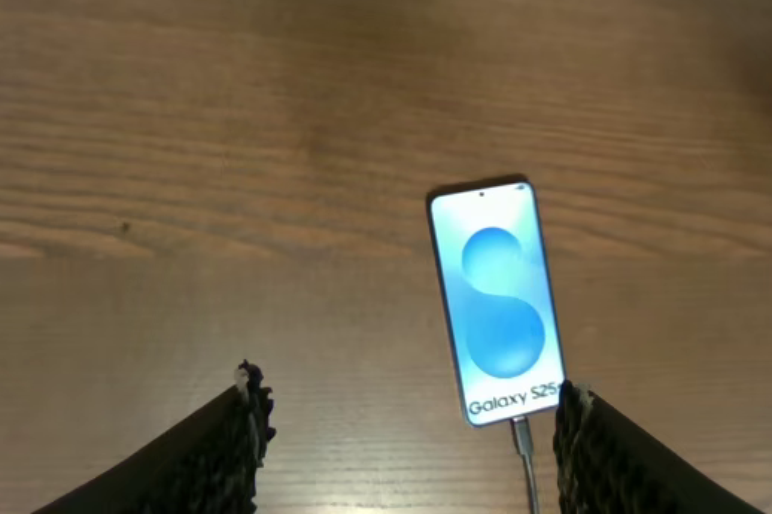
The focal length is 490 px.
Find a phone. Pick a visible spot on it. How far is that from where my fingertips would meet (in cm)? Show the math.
Where the fingertips would meet: pixel (410, 417), depth ≈ 9.5 cm
Phone: pixel (482, 213), depth ≈ 32.1 cm
Ahead = object depth - fingertip depth = 32.1 - 9.5 = 22.6 cm
Right of the fingertips ≈ 4.5 cm
Down from the fingertips ≈ -5.5 cm
Distance = sqrt(ahead^2 + right^2 + down^2) = sqrt(22.6^2 + 4.5^2 + (-5.5)^2) = 23.7 cm
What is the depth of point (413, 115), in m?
0.324
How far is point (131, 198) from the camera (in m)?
0.289
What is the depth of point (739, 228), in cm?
37.3
